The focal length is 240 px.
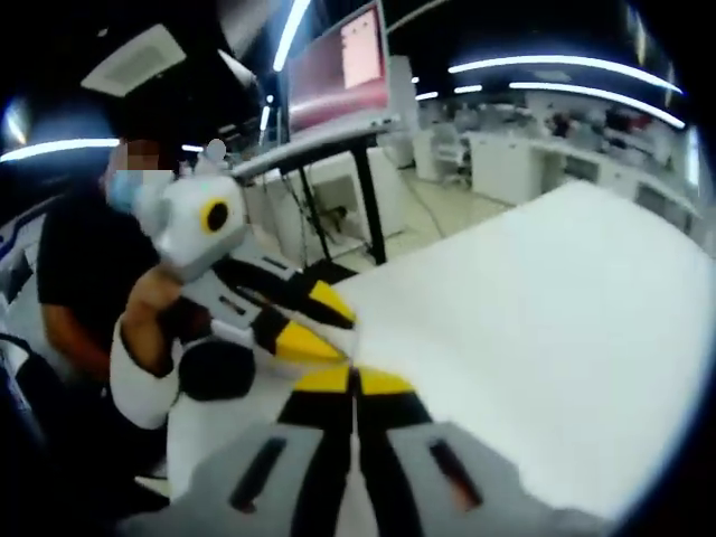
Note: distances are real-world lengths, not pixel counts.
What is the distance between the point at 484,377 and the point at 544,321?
3.66 inches

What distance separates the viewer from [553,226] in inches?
12.14

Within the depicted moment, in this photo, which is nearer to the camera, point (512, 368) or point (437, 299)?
point (512, 368)

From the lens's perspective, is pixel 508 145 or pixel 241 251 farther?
pixel 508 145

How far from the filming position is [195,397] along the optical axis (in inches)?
6.50

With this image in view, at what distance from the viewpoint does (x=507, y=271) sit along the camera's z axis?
0.249m

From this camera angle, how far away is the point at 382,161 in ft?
5.667

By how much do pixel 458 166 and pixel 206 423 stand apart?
3.367 m

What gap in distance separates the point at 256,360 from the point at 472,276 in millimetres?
261

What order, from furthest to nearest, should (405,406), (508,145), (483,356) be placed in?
1. (508,145)
2. (483,356)
3. (405,406)

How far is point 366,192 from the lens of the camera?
564mm

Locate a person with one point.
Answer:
(79, 269)

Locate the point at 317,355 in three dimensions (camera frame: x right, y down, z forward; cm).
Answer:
(-2.7, 6.1, 15.0)

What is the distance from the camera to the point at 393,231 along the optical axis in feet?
6.818

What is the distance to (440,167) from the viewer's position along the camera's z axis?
10.018ft

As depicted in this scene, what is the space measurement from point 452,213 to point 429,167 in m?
1.314

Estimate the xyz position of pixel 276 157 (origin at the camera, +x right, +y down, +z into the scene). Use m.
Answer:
(-0.083, -0.113, 0.217)

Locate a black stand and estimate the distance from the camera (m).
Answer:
[367, 201], 0.576 m

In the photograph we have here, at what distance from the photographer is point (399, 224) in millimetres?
2075
